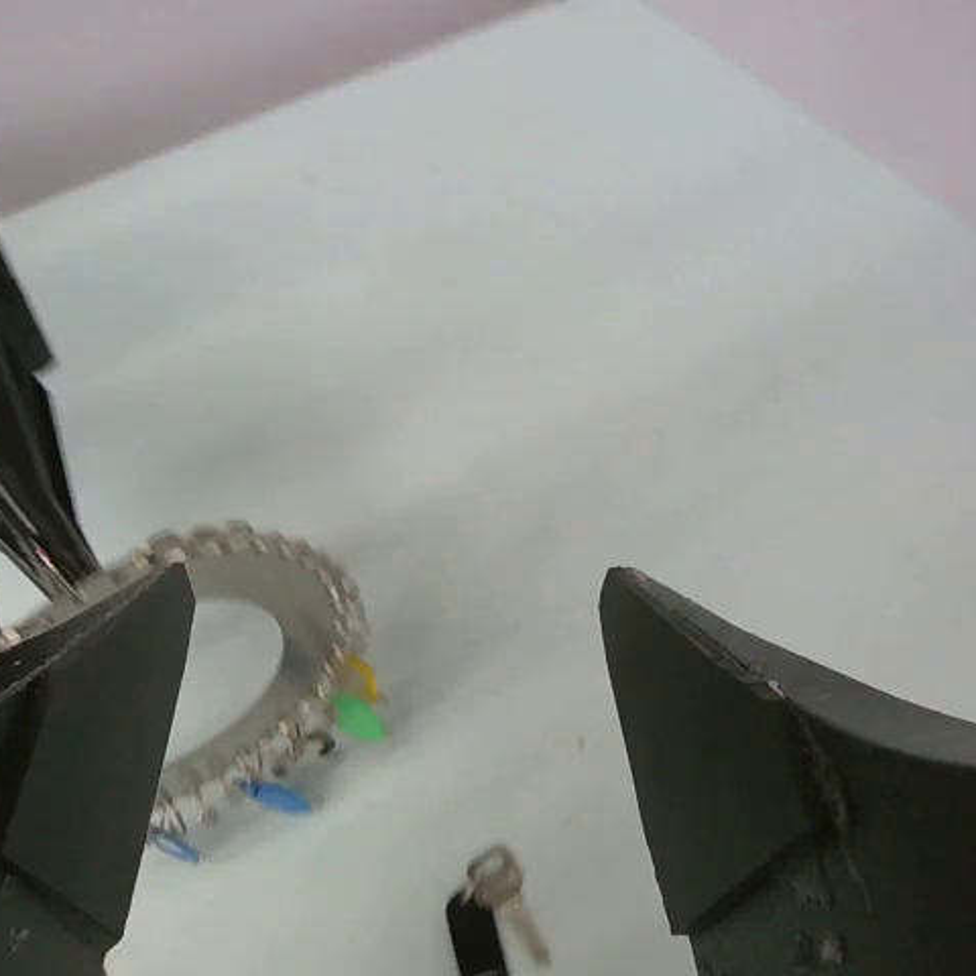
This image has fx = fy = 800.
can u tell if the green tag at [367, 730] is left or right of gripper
Left.
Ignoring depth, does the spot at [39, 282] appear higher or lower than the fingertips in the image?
Higher.
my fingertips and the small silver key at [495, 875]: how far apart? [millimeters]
279 millimeters.
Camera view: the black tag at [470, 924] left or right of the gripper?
Right.
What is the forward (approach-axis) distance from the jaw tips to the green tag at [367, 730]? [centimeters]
8.0 centimeters.
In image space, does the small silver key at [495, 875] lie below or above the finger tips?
Below.
